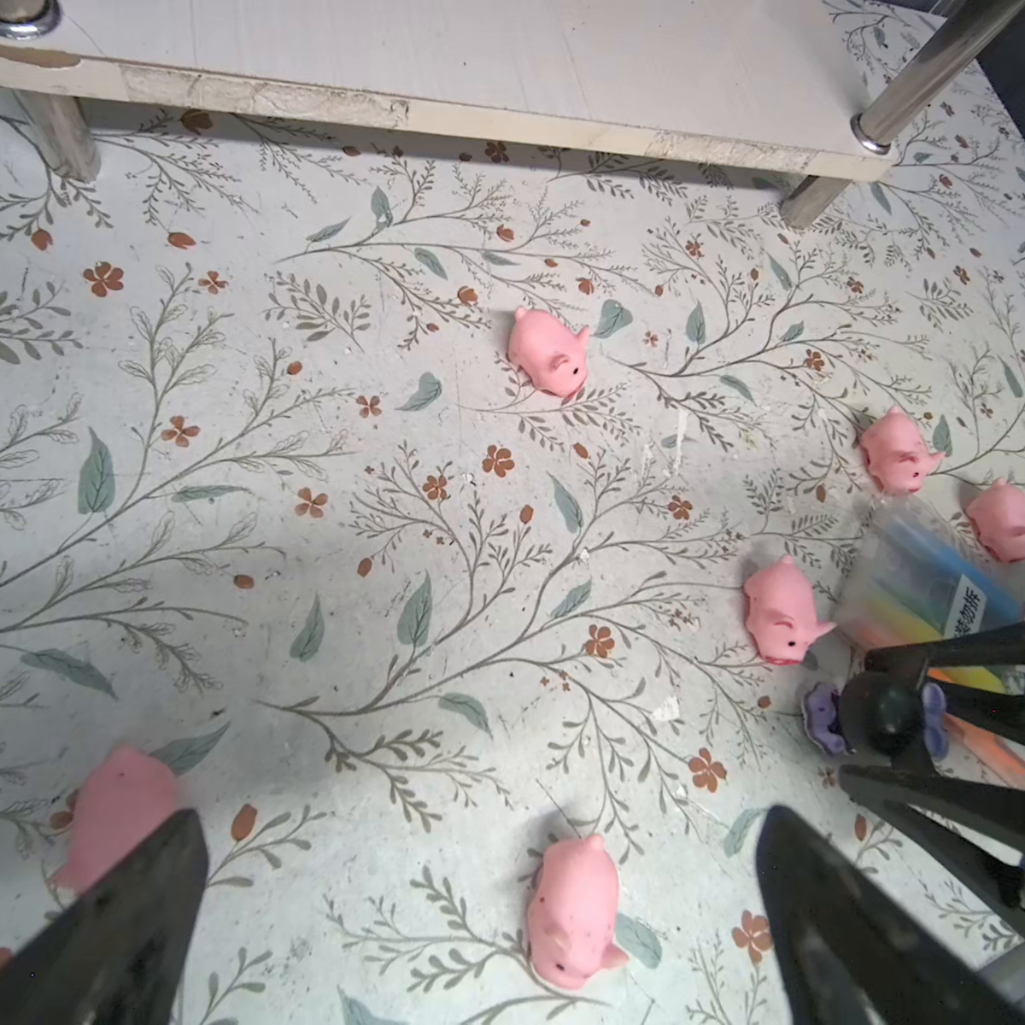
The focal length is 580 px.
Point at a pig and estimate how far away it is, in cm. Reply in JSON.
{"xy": [574, 902], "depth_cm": 21.2}
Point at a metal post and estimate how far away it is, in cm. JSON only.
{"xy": [972, 40], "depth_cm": 31.4}
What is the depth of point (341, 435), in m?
0.27
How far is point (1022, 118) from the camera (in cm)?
62.1
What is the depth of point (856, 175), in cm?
37.4
